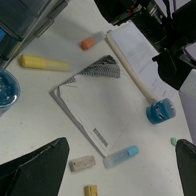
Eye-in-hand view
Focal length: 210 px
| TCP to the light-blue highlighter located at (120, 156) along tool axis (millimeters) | 163 |
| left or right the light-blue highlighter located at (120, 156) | left |
